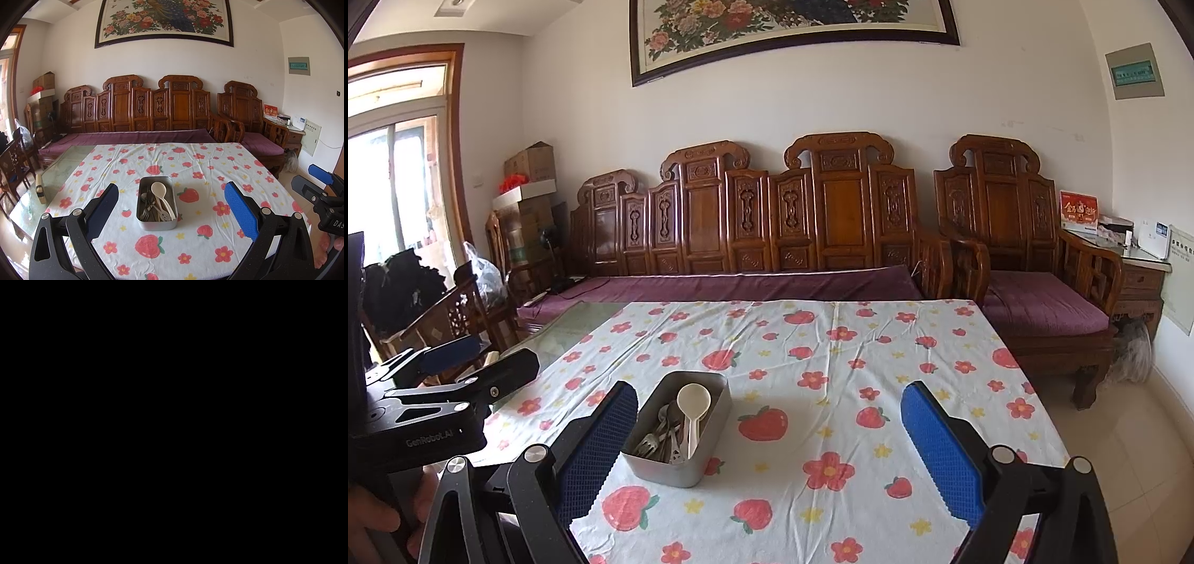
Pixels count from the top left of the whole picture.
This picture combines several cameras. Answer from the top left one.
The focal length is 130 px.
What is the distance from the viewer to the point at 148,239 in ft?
1.03

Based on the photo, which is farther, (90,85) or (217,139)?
(90,85)

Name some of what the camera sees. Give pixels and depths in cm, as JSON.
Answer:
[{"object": "metal tin", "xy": [157, 224], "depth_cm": 32.4}, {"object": "flowered tablecloth", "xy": [193, 159], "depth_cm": 72.7}, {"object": "worktop", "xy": [215, 254], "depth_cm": 26.2}, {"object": "carved wooden sofa", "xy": [151, 112], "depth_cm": 147.3}, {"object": "fork", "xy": [144, 214], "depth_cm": 39.3}, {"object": "cream plastic spoon", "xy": [161, 195], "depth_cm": 44.9}]

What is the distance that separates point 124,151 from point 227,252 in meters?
0.76

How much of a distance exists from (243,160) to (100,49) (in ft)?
6.45

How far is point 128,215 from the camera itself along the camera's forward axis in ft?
1.28

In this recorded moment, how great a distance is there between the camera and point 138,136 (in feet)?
4.38

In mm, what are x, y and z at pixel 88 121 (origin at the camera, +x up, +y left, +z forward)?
(329, 1079, 1459)

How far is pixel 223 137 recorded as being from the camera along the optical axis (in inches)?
44.09

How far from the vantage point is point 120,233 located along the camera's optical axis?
1.057 ft

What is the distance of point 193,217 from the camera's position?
1.286 feet

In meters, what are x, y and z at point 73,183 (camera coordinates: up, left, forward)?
(-0.178, 0.477, 0.495)

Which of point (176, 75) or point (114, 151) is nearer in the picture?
point (114, 151)

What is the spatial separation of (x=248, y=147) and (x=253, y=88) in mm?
951

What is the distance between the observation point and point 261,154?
3.333 feet

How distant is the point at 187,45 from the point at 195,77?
0.44 m

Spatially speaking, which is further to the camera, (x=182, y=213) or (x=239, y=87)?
(x=239, y=87)

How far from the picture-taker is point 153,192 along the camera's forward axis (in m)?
0.45
